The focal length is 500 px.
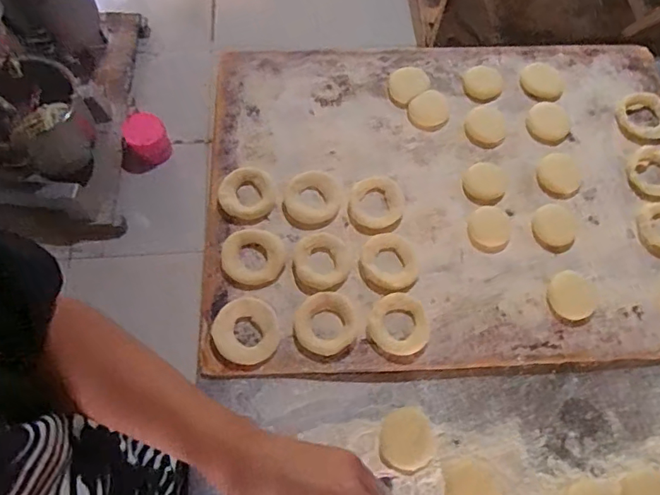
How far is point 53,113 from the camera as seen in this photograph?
1363mm

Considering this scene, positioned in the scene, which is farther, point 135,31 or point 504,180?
point 135,31

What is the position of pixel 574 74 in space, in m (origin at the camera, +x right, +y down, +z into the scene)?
(0.335, -0.237, 0.680)

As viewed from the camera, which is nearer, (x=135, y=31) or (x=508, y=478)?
(x=508, y=478)

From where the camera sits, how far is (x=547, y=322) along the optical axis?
1.778 ft

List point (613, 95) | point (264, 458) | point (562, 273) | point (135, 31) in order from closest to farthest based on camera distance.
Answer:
1. point (264, 458)
2. point (562, 273)
3. point (613, 95)
4. point (135, 31)

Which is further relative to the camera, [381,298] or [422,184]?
[422,184]

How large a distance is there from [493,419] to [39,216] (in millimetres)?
1395

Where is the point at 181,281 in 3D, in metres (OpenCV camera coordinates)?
(-0.462, 0.107, 1.577)

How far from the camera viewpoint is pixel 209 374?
521 mm

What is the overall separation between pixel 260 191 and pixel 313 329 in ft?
0.588

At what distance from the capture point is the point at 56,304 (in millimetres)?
408

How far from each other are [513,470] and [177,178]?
4.628 ft

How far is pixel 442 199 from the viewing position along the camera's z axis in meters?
0.601

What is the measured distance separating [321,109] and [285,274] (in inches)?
9.33

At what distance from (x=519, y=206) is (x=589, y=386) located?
215 mm

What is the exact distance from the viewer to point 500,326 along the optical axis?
543mm

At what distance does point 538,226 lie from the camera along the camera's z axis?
1.935ft

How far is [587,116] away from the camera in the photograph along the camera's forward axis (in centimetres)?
65.4

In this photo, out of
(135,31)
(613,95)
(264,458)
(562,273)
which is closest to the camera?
(264,458)

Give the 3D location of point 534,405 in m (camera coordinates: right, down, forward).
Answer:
(0.214, 0.166, 0.521)

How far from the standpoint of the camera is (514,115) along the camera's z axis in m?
0.653

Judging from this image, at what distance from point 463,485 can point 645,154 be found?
45.9 centimetres
